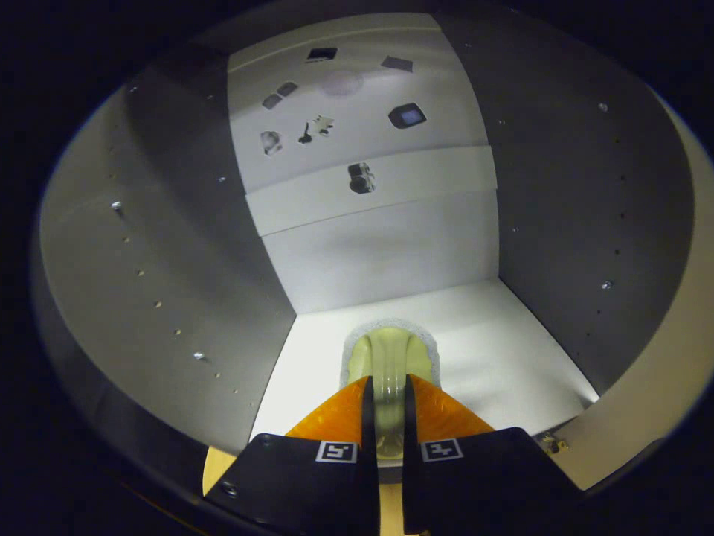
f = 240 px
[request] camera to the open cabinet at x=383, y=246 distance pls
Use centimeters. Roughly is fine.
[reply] about 35 centimeters
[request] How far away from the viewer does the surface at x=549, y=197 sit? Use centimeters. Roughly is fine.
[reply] about 18 centimeters
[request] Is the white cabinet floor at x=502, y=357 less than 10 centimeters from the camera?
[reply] nope
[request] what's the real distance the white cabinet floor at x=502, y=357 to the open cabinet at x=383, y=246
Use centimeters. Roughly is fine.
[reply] about 23 centimeters
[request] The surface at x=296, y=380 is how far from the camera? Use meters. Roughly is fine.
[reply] about 0.26 meters
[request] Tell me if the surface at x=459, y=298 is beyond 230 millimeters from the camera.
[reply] yep
